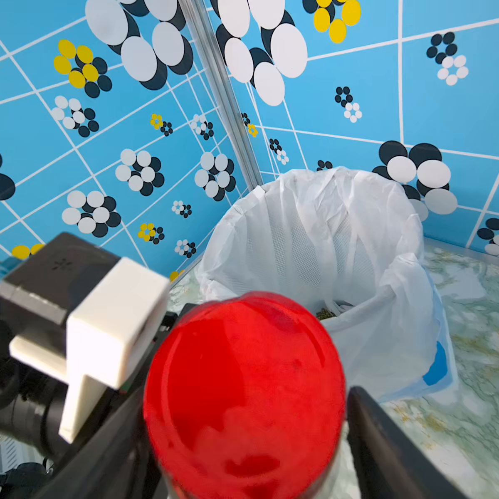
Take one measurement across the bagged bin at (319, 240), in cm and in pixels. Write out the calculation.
Actual size ≈ 26.8 cm
Opposite edges: (236, 202), (446, 328)
Size in pixels = sqrt((446 - 236)^2 + (328 - 202)^2) = 245 px
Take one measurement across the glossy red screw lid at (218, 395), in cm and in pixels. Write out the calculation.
Actual size ≈ 5.4 cm
Opposite edges: (144, 395), (345, 395)
Size in pixels = 345 - 144 = 201 px
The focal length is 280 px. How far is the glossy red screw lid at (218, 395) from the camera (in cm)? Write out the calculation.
Depth = focal length * actual size / size in pixels = 280 * 5.4 / 201 = 7.5 cm
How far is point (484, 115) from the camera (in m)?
0.41
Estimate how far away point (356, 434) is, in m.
0.09
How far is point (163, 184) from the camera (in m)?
0.70
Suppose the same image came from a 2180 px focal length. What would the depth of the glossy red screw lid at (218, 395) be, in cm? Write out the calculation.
Depth = focal length * actual size / size in pixels = 2180 * 5.4 / 201 = 58.6 cm
